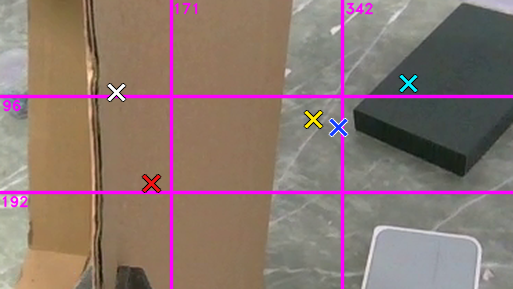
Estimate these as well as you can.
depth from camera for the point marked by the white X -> About 125mm
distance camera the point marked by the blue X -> About 558mm
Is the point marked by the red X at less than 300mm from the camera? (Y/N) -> Y
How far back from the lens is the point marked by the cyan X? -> About 544mm
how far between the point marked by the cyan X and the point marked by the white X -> About 447mm
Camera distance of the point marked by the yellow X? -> About 570mm
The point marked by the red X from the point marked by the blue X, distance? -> About 422mm
